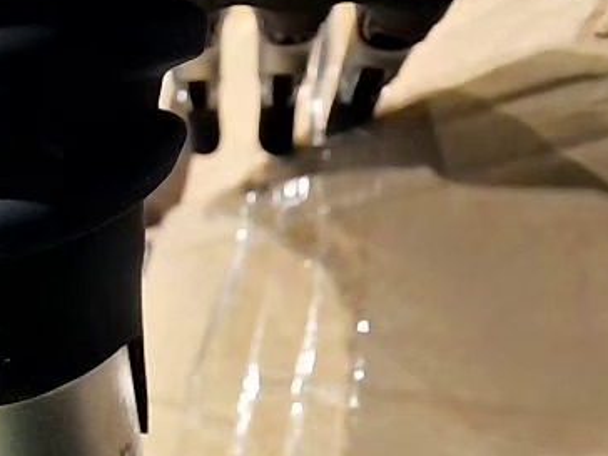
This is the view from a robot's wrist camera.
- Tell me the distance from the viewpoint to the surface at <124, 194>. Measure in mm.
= 61
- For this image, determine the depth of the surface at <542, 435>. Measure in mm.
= 120
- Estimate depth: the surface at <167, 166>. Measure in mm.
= 68
